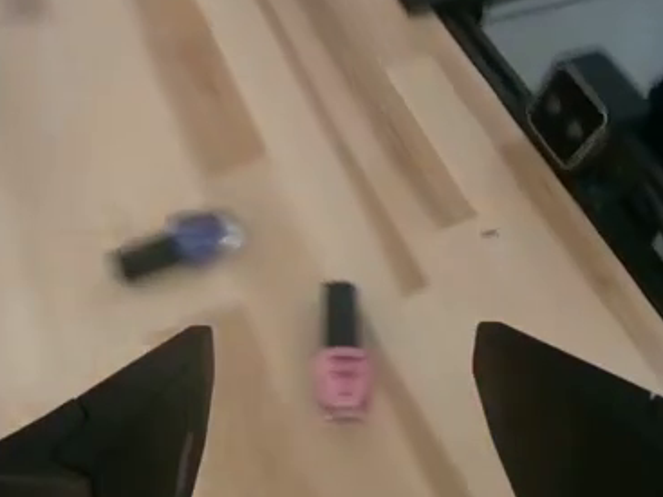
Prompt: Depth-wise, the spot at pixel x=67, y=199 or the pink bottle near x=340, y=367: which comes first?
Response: The pink bottle near x=340, y=367 is closest.

